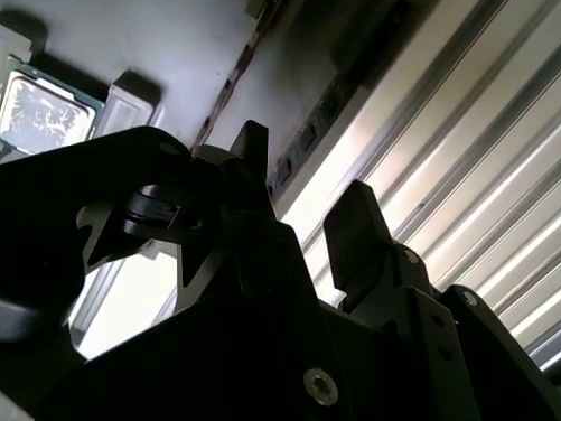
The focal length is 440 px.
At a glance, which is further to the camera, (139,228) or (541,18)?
(541,18)

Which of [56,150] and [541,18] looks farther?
[541,18]

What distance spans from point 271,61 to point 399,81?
5.4 centimetres

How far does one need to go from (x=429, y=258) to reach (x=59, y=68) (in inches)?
7.56

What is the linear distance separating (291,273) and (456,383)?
1.33 inches

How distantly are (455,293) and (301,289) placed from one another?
2.00 inches

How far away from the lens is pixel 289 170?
0.180 metres

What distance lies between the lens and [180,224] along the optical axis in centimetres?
10.5

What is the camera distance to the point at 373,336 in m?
0.086

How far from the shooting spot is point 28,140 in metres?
0.174

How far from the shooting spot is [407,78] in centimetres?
17.9

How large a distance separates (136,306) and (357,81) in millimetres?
175

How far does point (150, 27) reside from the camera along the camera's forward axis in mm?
163

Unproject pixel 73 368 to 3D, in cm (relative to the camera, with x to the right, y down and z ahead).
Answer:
(-3.0, 2.3, 6.6)

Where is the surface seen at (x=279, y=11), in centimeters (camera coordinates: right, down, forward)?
(0.0, -6.4, 14.0)

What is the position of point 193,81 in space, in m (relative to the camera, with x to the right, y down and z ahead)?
(-0.035, -0.051, 0.174)

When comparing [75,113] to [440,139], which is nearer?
[75,113]

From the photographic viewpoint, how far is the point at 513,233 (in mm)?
222

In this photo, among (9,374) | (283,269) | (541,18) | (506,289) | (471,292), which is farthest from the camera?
(506,289)

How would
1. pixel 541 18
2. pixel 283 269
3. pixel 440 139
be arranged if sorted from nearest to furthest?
pixel 283 269 → pixel 541 18 → pixel 440 139

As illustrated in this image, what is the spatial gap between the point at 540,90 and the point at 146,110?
162 millimetres

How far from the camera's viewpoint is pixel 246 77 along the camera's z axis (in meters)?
0.174

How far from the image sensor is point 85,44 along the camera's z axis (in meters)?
0.166
